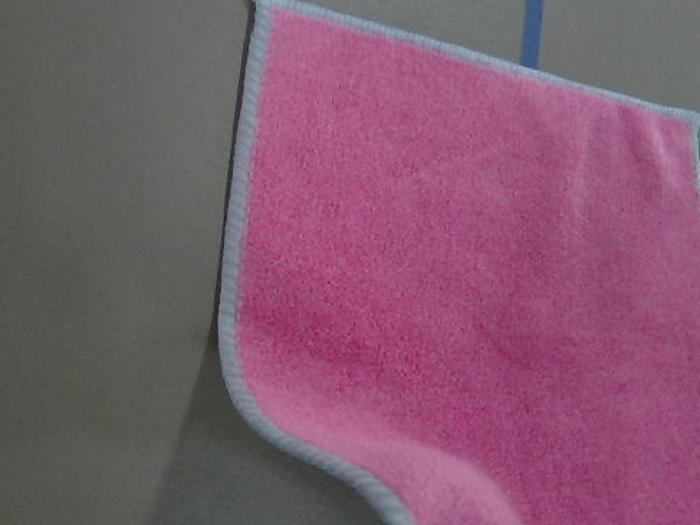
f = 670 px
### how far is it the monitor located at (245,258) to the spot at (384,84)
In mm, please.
Not in view

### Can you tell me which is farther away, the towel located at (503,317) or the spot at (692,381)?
spot at (692,381)

